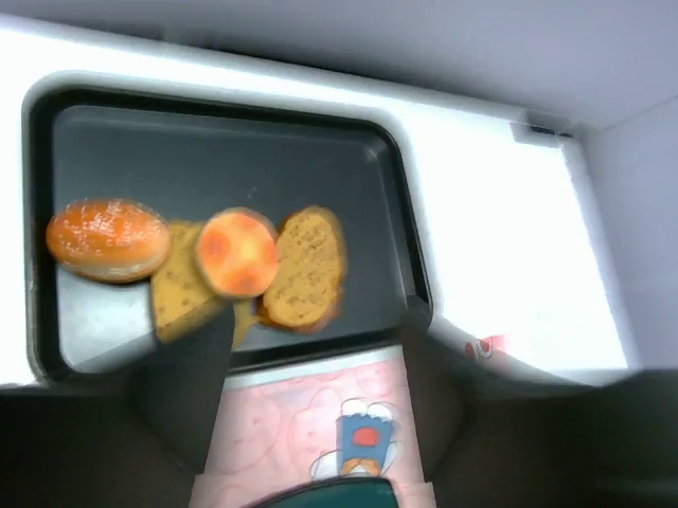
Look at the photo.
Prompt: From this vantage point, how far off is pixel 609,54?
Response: 18.3 in

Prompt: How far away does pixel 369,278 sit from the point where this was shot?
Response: 14.6 in

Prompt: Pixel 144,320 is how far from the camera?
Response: 11.2 in

